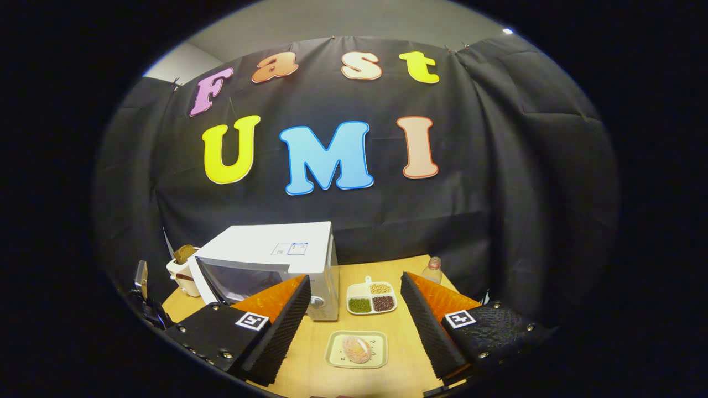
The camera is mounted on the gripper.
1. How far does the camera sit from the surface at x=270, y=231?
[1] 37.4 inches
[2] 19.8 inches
2
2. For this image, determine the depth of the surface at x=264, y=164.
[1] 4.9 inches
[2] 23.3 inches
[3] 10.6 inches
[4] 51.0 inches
2
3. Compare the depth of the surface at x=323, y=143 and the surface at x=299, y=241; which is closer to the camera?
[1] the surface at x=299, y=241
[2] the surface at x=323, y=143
1
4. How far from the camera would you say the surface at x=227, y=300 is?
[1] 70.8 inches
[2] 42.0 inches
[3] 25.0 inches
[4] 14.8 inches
4
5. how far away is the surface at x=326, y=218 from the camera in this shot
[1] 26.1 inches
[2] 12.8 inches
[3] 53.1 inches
1
